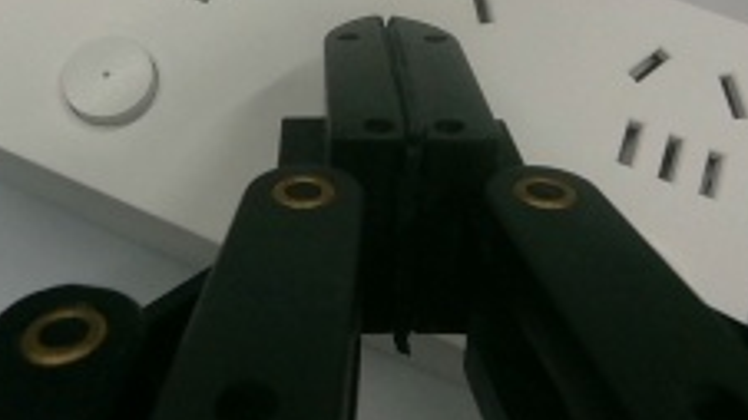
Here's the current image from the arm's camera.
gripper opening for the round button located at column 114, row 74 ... 0.014 meters.
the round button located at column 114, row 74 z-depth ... 0.113 meters.
